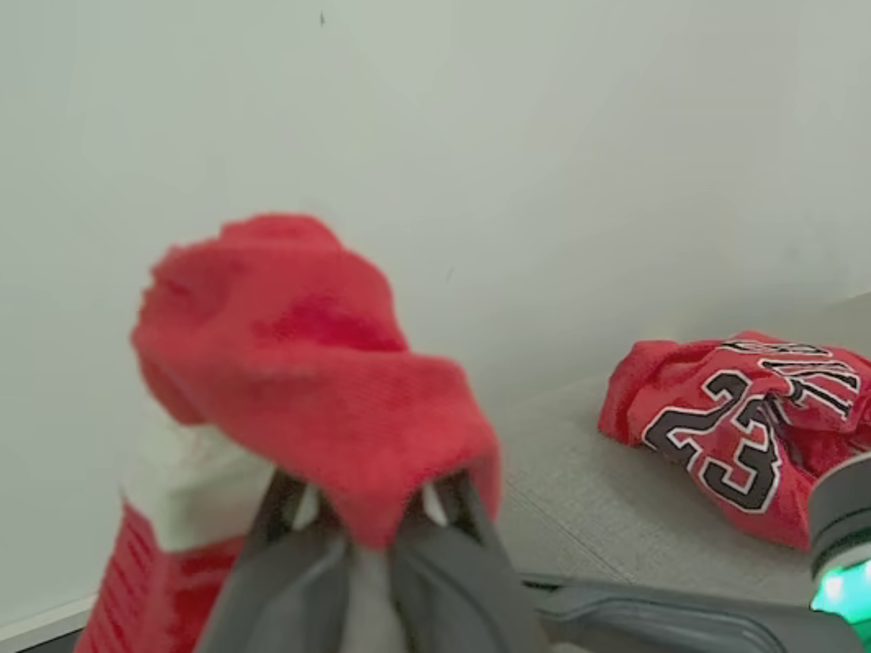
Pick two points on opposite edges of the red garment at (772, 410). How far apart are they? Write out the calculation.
True span ≈ 12.3 cm
Edges: (712, 498), (817, 346)
Span in pixels = √((817 - 712)² + (498 - 346)²) = 185 px
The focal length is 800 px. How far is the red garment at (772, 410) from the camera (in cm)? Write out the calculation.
Depth = focal length × true span / span in pixels = 800 × 12.3 / 185 = 53.2 cm
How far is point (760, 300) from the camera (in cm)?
127.2
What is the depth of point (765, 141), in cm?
107.4
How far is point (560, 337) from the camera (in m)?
1.016
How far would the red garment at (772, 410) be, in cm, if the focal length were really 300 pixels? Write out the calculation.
Depth = focal length × true span / span in pixels = 300 × 12.3 / 185 = 19.9 cm
